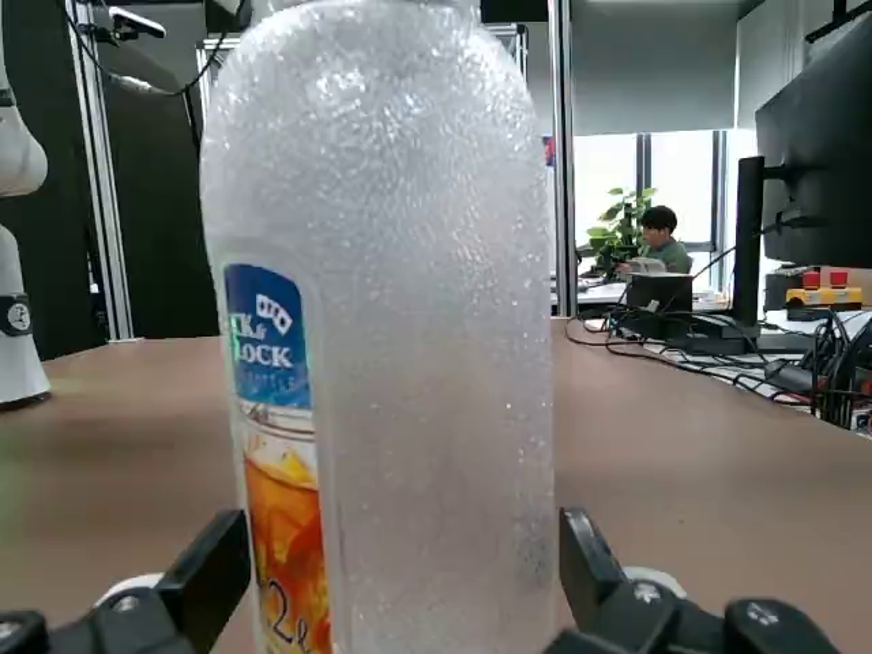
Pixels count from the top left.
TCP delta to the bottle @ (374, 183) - 4 mm left; 89 mm up; 39 mm back.
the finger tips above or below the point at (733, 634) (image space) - Above.
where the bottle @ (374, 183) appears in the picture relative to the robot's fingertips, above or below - Above.
